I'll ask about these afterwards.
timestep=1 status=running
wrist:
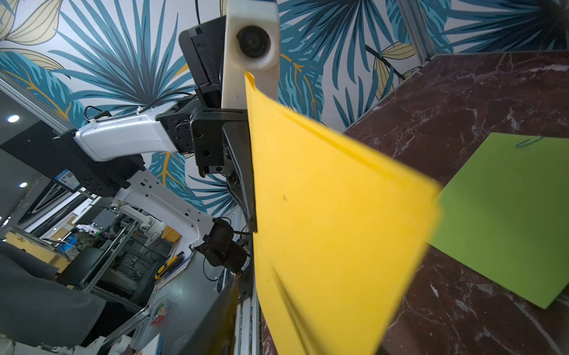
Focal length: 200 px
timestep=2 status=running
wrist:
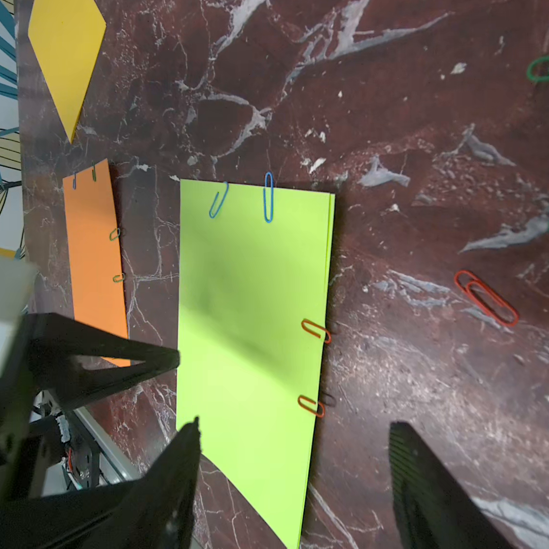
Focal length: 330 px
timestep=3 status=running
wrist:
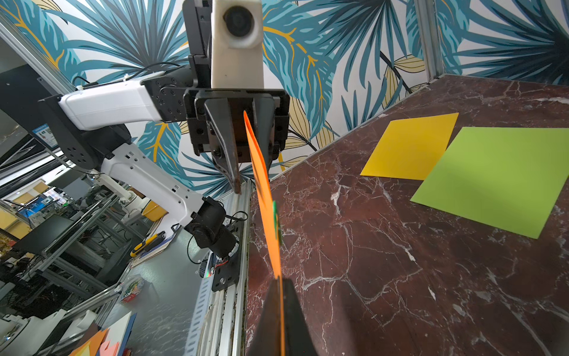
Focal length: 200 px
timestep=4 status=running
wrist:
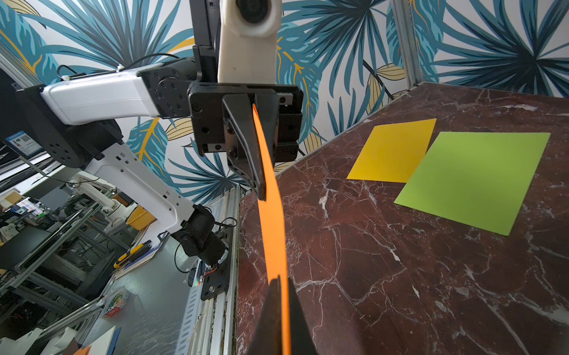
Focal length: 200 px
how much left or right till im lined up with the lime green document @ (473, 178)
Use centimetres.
right: 32.7 cm

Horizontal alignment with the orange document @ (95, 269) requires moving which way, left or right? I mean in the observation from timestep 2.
left

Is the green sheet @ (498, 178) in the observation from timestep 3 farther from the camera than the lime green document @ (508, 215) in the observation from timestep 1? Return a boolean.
true

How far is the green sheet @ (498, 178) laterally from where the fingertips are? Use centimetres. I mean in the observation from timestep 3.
right: 34.5 cm

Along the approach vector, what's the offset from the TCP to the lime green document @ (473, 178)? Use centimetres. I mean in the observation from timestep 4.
around 24.0 cm

